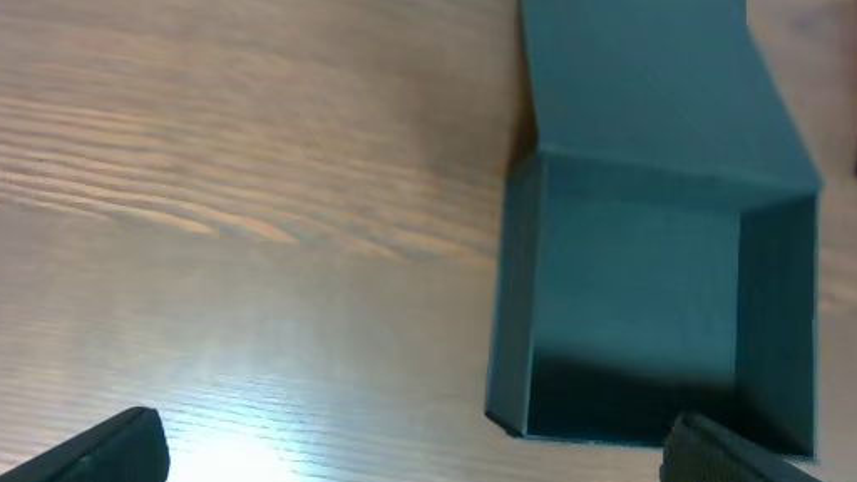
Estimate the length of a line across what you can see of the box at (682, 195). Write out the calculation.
Physical size ≈ 20.9 cm
Edge pixels: (507, 185), (816, 204)
Size in pixels = √((816 - 507)² + (204 - 185)²) = 310 px
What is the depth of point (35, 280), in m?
0.382
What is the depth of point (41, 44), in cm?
40.1
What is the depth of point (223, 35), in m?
0.415
